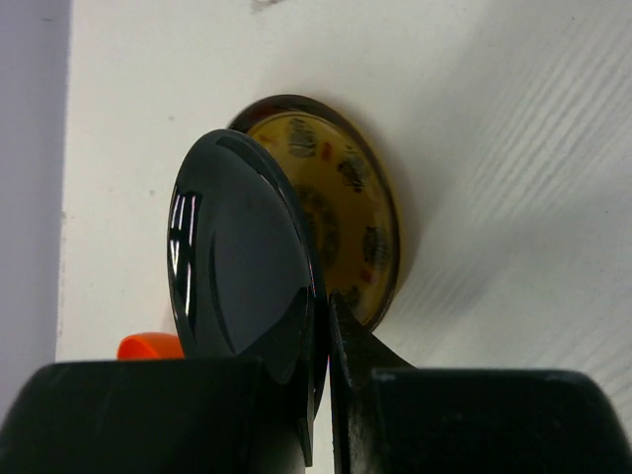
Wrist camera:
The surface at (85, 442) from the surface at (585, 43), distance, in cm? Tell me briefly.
approx 17.9 cm
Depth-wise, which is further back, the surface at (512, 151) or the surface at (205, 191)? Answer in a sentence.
The surface at (205, 191), it's more distant.
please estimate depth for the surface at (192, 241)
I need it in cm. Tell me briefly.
21.6 cm, roughly.
